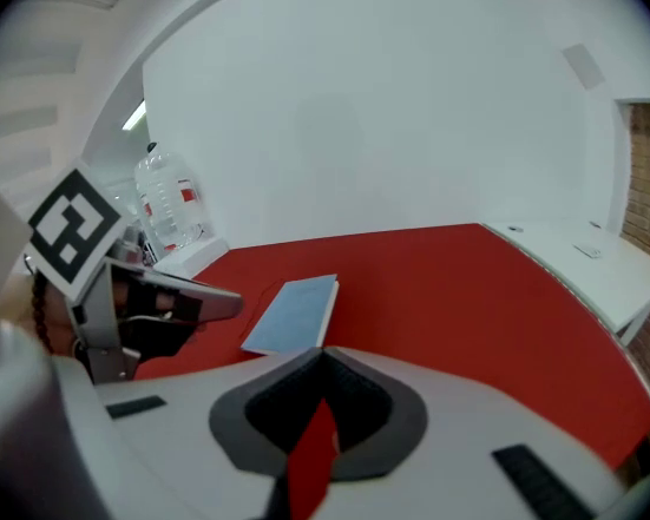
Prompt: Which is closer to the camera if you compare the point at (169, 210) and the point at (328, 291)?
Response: the point at (328, 291)

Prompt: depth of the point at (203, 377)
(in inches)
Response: 2.3 inches

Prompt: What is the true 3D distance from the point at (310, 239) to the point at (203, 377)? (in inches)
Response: 28.5 inches

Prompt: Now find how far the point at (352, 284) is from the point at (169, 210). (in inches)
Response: 33.3 inches

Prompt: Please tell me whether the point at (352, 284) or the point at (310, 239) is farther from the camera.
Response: the point at (310, 239)

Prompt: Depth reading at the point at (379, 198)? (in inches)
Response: 25.8 inches

